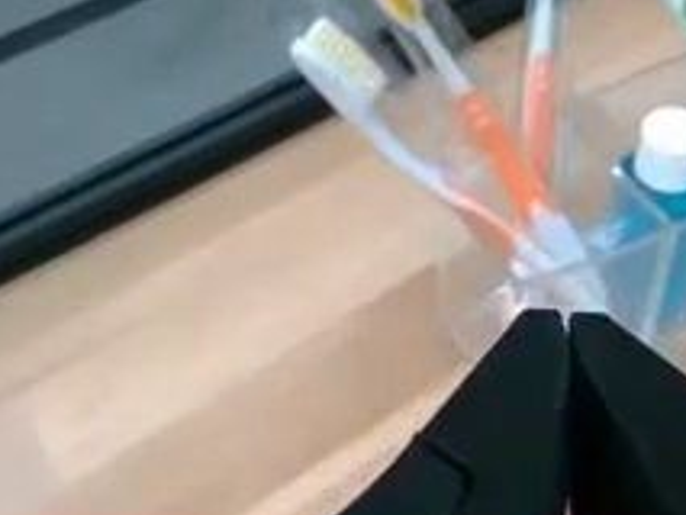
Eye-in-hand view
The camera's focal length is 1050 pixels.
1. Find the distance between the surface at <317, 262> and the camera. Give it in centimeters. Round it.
roughly 44 centimeters
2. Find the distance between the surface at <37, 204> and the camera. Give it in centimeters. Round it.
roughly 45 centimeters
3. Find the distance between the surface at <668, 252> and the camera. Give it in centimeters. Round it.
roughly 36 centimeters
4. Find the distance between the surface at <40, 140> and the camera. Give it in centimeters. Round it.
roughly 175 centimeters
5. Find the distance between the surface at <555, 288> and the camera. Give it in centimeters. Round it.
roughly 35 centimeters
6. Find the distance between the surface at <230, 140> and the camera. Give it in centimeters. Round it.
roughly 47 centimeters
